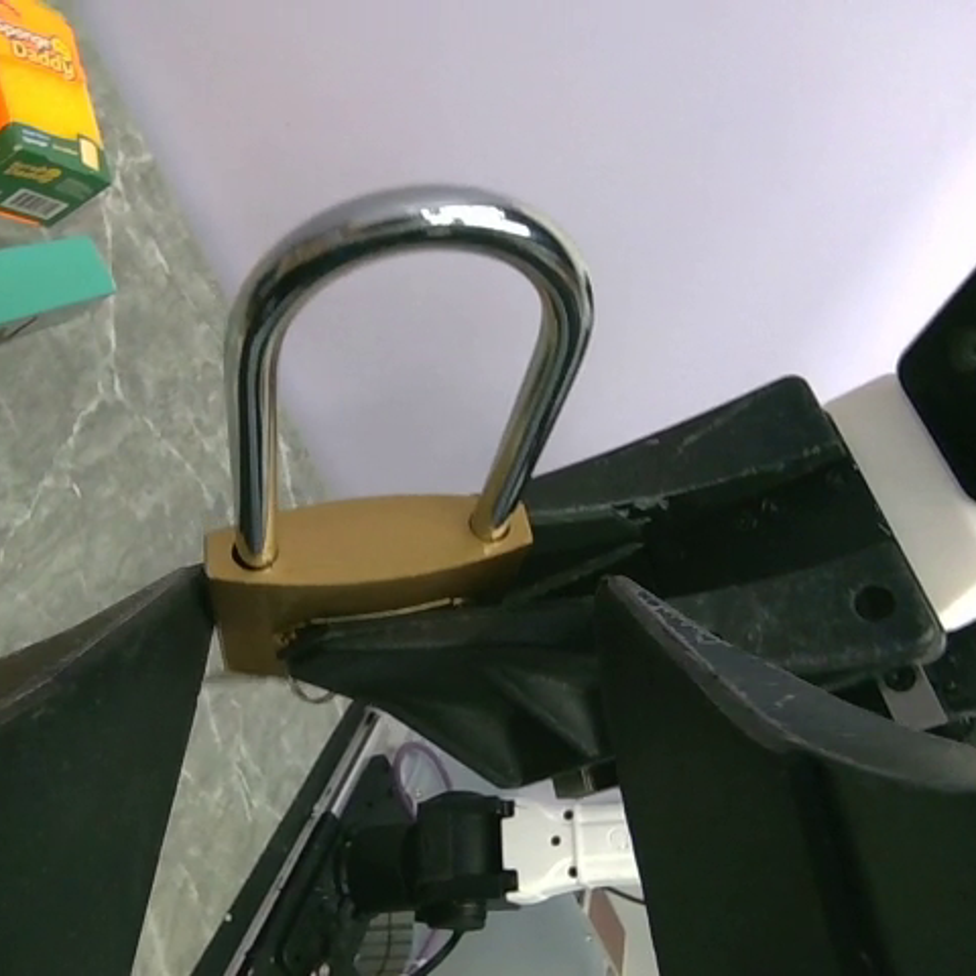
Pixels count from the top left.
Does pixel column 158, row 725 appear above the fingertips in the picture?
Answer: no
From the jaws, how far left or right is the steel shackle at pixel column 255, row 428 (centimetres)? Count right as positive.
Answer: -1.9
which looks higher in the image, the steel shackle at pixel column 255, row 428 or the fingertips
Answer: the steel shackle at pixel column 255, row 428
